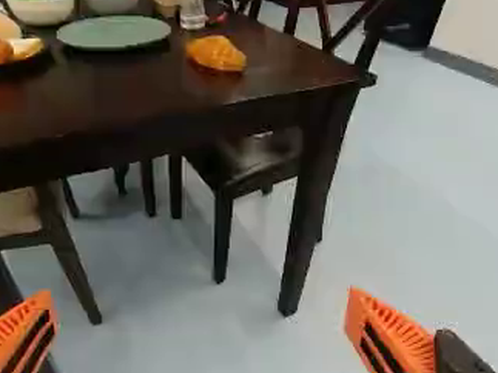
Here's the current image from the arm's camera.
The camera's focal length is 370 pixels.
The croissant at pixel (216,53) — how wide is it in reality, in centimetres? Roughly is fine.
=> 7
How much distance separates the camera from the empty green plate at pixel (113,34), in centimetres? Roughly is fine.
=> 84
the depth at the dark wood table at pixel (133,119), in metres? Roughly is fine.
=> 0.54
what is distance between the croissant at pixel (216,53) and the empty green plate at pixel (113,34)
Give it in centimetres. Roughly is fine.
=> 31
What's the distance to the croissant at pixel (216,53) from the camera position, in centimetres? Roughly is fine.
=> 66
